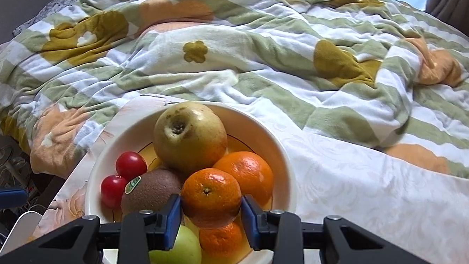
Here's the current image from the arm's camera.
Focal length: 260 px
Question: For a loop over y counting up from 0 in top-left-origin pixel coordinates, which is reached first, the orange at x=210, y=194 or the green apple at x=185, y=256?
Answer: The orange

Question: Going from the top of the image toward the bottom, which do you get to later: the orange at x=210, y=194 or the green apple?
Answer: The green apple

